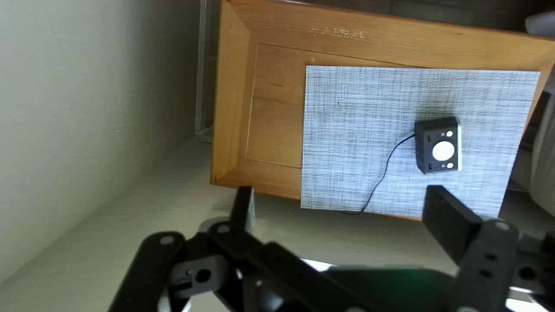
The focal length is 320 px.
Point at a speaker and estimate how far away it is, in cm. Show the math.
Location: (438, 132)
Edge pixels: (436, 119), (441, 171)
Apparent size = sqrt((441 - 436)^2 + (171 - 119)^2) = 52 px
Real size ≈ 10.4 cm
Depth = focal length * real size / apparent size = 320 * 10.4 / 52 = 64.0 cm
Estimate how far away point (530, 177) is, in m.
0.992
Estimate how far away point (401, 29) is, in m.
0.609
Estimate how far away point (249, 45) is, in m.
0.655
